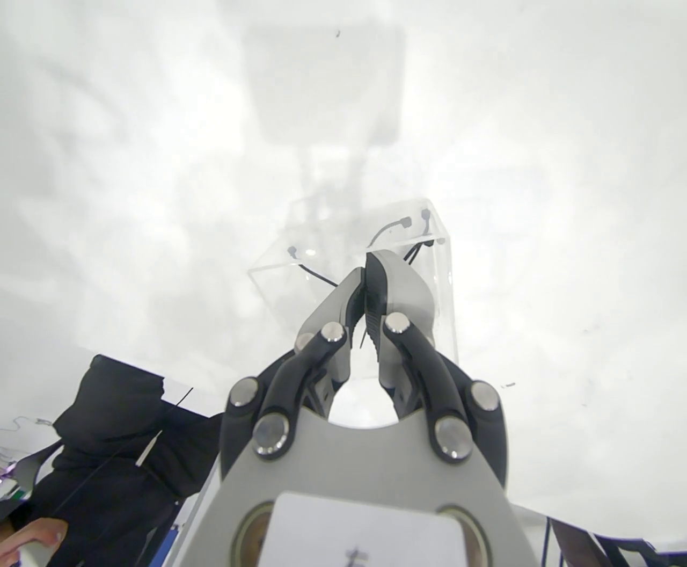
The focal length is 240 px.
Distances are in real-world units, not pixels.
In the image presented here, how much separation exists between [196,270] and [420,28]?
183mm

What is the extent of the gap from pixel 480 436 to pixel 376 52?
5.41 inches

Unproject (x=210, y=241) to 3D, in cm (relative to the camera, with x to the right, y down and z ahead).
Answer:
(-9.8, -1.5, 15.1)

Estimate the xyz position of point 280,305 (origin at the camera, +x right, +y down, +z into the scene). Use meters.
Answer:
(-0.061, 0.030, 0.177)

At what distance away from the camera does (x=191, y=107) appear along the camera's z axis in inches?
4.44

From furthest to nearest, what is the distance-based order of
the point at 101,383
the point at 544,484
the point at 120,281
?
the point at 101,383 → the point at 544,484 → the point at 120,281

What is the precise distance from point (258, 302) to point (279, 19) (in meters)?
0.16

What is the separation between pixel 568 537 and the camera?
1.83 meters

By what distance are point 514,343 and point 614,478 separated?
289mm

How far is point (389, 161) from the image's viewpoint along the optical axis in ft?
0.39

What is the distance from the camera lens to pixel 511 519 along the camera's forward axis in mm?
46

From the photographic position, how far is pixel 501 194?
123 millimetres

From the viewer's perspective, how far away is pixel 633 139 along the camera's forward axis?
106 millimetres

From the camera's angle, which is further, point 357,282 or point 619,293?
point 619,293

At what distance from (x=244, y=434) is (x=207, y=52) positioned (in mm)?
144

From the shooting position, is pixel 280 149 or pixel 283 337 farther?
pixel 283 337

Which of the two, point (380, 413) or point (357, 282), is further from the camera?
point (380, 413)

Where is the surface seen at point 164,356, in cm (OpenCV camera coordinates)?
(-18.4, 8.4, 22.0)

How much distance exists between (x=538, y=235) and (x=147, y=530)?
1106mm

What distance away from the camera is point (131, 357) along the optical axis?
0.22m

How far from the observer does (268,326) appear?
190 mm

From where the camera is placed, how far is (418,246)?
13.9 cm

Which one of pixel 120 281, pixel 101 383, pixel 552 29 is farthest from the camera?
pixel 101 383
